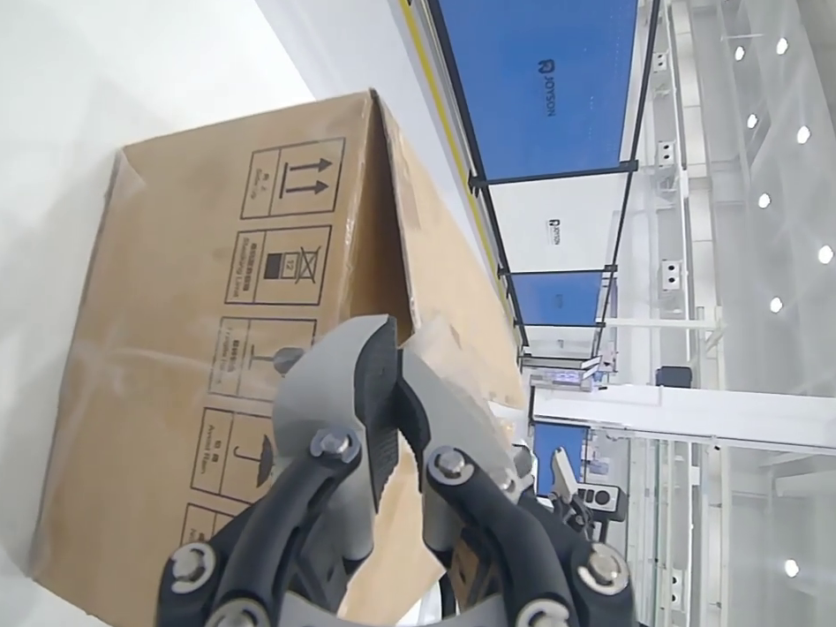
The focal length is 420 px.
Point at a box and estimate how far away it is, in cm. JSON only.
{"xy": [244, 236], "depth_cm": 18.2}
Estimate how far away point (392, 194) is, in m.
0.185
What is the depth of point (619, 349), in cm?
582.4
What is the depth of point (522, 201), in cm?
335.9
